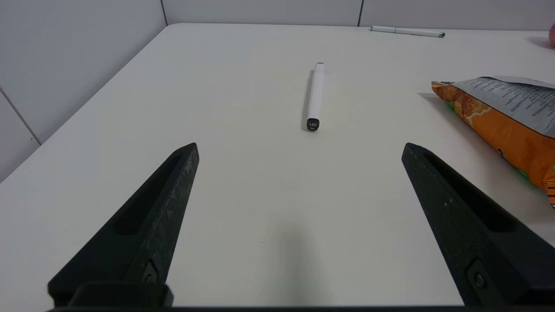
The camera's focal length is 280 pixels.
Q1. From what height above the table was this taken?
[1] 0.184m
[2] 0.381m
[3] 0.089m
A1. 1

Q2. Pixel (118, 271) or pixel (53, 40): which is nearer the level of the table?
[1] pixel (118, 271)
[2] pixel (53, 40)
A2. 2

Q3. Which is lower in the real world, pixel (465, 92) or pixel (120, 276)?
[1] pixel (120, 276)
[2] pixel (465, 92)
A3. 2

